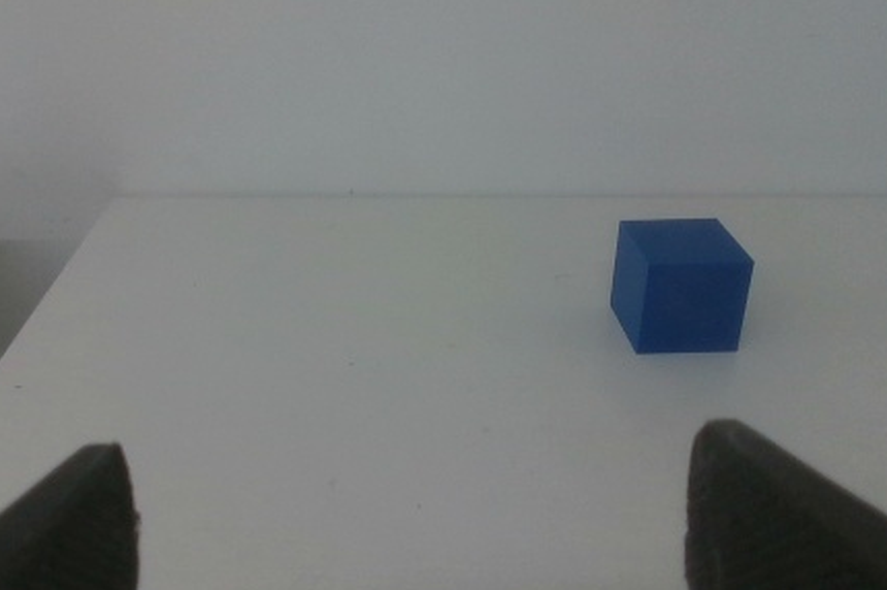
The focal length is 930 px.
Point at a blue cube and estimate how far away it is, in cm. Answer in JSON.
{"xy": [681, 285], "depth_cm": 44.5}
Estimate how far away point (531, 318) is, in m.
0.500
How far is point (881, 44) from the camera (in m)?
0.595
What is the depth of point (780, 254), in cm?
56.6
